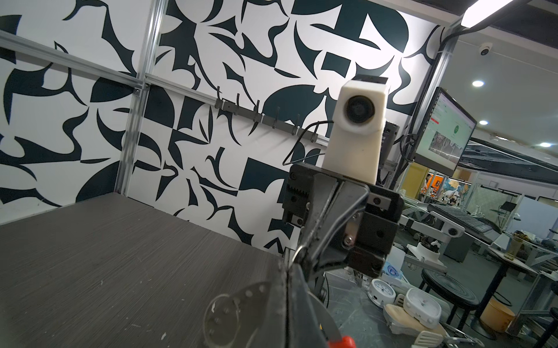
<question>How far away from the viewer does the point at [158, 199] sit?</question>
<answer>82.8 centimetres</answer>
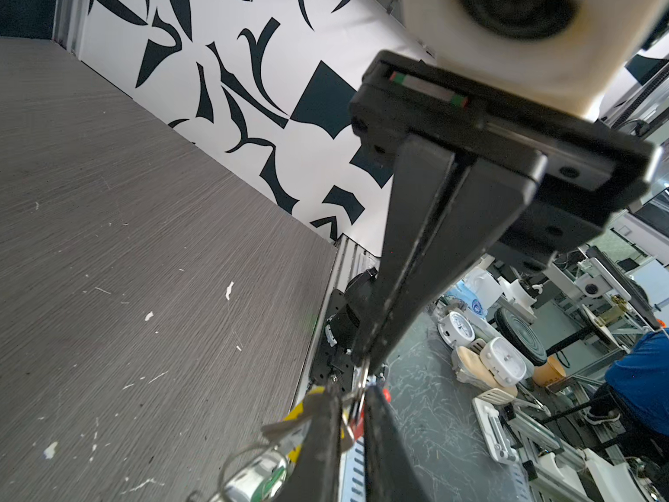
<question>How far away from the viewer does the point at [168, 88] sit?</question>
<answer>67.5 centimetres</answer>
